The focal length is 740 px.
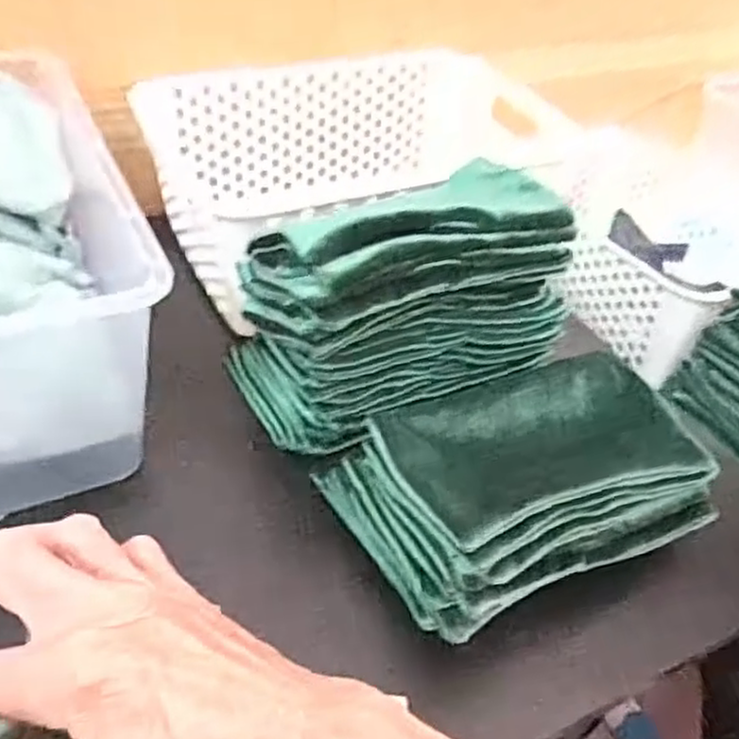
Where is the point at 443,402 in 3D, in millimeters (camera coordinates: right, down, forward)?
(41, 18, 410)

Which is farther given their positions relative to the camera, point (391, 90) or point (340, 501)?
point (391, 90)

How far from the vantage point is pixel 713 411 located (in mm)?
590

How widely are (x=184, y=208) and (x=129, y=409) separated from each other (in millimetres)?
278

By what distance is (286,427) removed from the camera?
456 mm

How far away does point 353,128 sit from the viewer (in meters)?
0.673

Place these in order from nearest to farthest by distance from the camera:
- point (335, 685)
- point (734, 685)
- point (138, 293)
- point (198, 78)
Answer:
point (335, 685), point (138, 293), point (198, 78), point (734, 685)

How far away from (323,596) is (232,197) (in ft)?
1.142

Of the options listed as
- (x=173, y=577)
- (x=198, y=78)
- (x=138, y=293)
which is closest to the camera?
(x=173, y=577)

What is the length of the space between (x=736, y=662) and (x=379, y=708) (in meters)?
0.726

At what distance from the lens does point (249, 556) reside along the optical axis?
60.5 cm

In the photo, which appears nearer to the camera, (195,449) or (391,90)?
(195,449)

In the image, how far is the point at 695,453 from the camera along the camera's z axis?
0.396 meters

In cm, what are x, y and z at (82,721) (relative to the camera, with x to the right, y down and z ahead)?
(-8.3, 10.2, 21.6)

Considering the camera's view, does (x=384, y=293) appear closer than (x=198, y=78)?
Yes

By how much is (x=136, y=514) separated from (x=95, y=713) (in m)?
0.384

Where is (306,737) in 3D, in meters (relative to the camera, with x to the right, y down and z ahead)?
(-0.019, 0.111, 0.223)

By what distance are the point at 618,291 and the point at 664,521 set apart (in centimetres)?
28.5

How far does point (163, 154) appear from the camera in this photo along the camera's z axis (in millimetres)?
599

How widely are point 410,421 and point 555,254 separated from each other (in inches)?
5.51

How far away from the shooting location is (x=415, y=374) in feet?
1.464

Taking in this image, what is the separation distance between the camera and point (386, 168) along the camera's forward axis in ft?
2.343

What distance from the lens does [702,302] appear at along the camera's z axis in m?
0.576
